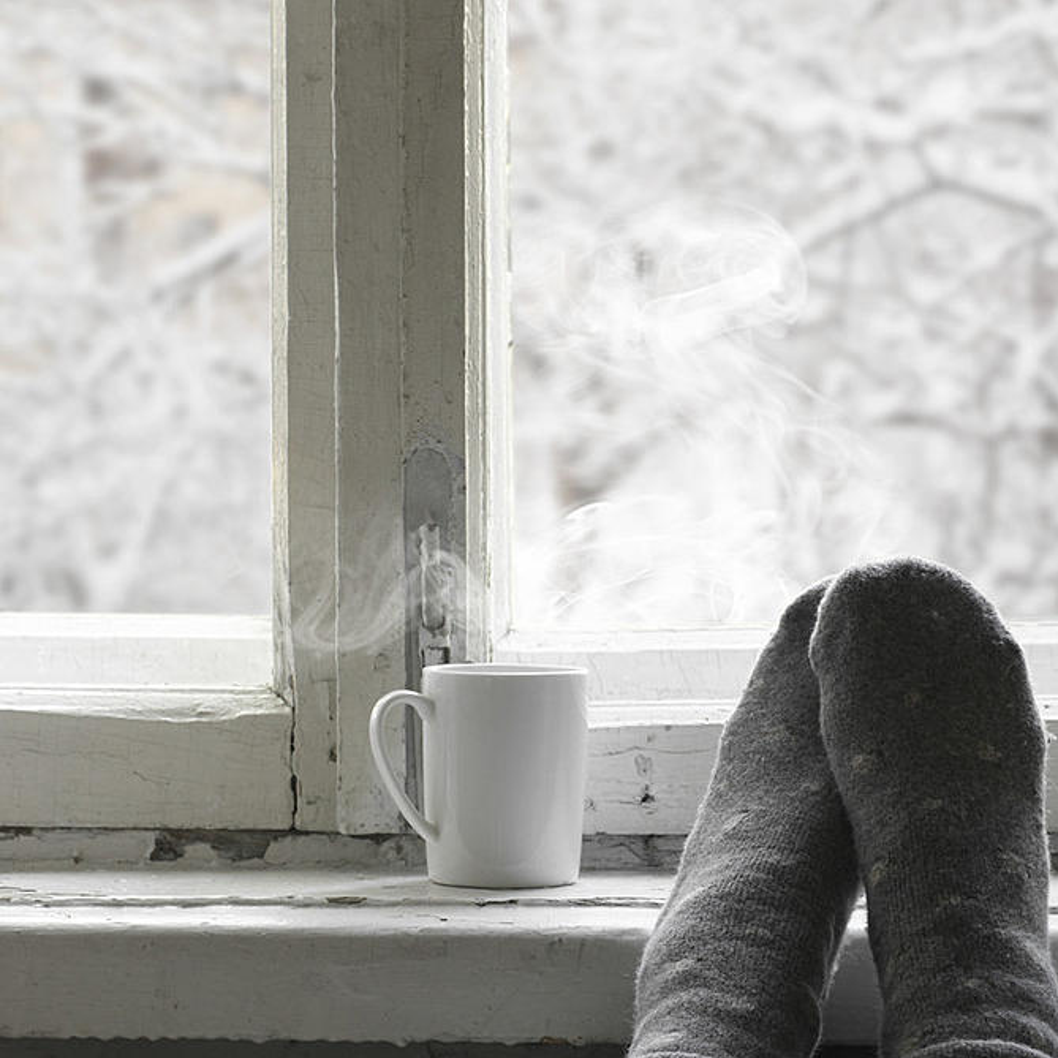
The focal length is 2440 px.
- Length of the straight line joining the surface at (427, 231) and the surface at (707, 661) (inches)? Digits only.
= 9.8
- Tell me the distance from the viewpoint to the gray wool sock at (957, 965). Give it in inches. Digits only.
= 38.3
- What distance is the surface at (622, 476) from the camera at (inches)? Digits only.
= 48.4
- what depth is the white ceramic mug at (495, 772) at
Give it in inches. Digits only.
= 41.5
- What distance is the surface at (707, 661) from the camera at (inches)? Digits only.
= 47.1
